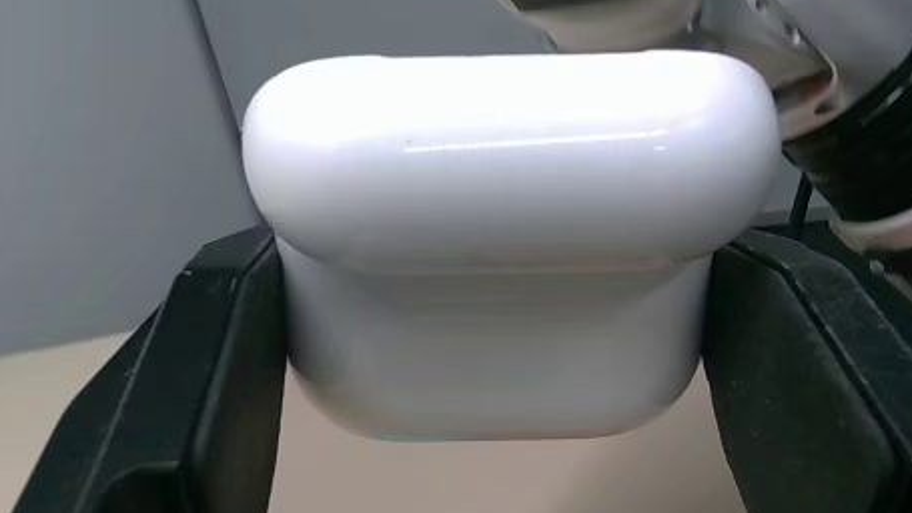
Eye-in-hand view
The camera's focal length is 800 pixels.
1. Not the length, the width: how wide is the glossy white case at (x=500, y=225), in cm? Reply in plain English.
Side to side, the width of the glossy white case at (x=500, y=225) is about 4.6cm.
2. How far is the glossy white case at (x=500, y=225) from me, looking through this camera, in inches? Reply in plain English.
The glossy white case at (x=500, y=225) appears at a camera distance of 2.9in.
